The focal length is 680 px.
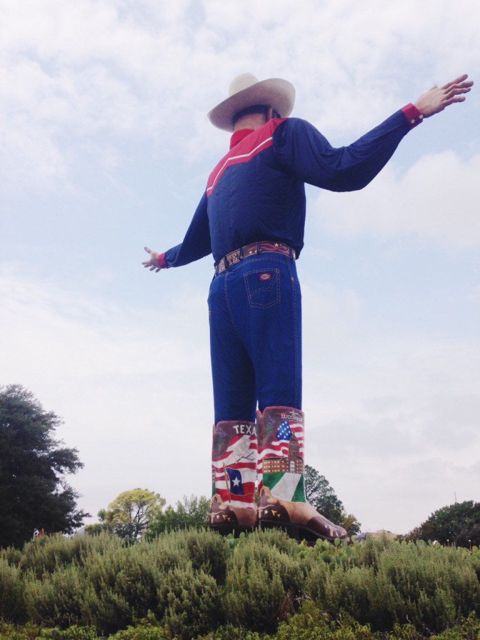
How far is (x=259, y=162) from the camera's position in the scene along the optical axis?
697 cm

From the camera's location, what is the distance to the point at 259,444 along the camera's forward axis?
247 inches

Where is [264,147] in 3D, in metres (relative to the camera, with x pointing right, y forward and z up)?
(0.25, 6.99, 1.79)

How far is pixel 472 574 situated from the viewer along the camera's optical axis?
4406mm

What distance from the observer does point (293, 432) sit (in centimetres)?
620

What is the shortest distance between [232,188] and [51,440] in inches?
772

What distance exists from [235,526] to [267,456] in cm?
90

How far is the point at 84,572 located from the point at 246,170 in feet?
13.6

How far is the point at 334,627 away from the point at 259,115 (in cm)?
550

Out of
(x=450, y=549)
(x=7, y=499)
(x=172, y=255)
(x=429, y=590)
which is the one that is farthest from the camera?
(x=7, y=499)

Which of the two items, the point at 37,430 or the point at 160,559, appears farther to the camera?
the point at 37,430

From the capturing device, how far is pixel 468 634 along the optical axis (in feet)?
12.7

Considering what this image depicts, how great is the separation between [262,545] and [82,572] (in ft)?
4.89

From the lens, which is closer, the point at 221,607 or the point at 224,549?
the point at 221,607

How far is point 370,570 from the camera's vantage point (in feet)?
15.1

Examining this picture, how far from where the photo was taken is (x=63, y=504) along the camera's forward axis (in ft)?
78.4

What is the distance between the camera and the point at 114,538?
645cm

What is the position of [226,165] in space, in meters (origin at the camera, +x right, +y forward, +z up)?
(-0.15, 7.41, 1.69)

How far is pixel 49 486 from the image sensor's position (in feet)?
76.6

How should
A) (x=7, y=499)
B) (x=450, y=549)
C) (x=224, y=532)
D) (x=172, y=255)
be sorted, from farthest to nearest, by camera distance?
1. (x=7, y=499)
2. (x=172, y=255)
3. (x=224, y=532)
4. (x=450, y=549)

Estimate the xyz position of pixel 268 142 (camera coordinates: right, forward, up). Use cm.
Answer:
(29, 697, 183)

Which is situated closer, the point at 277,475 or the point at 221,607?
the point at 221,607

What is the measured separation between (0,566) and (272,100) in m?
5.51
